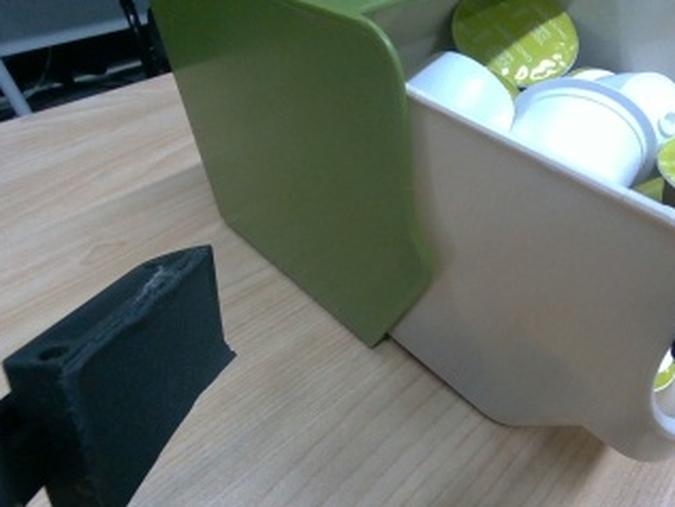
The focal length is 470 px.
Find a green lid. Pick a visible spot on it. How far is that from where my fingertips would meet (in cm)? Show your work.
Where the fingertips would meet: pixel (443, 281), depth ≈ 11.4 cm
Green lid: pixel (515, 33), depth ≈ 19.4 cm
Forward = object depth − fingertip depth = 19.4 − 11.4 = 8.0 cm
Right of the fingertips ≈ 3.8 cm
Down from the fingertips ≈ -9.9 cm
Distance = √(forward² + right² + down²) = √(8.0² + 3.8² + (-9.9)²) = 13.3 cm
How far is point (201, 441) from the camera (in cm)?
16.5
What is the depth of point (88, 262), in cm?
23.1
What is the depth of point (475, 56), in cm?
19.1
